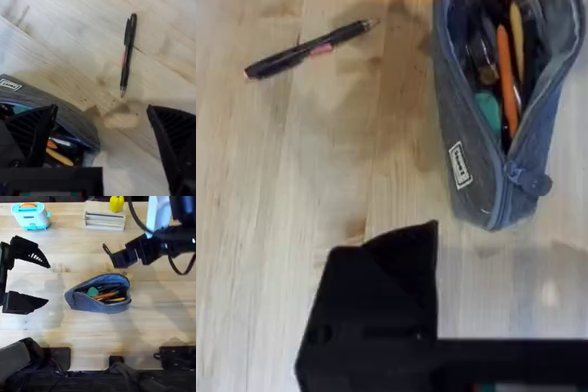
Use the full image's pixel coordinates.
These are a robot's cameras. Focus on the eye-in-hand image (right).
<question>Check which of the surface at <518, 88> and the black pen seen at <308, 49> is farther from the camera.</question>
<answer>the black pen seen at <308, 49></answer>
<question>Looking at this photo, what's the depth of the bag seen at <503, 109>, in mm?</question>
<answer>346 mm</answer>
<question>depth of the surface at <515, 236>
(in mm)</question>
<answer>354 mm</answer>
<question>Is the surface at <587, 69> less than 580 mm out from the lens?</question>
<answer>yep</answer>
